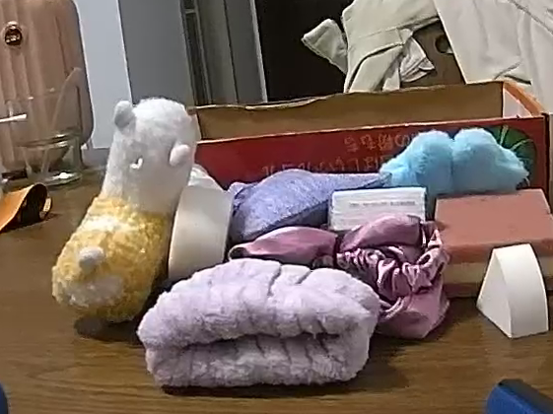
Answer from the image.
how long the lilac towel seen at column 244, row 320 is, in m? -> Approximately 0.107m.
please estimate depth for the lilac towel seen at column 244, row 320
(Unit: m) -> Approximately 0.311m.
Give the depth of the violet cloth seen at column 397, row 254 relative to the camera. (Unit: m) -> Approximately 0.370m.
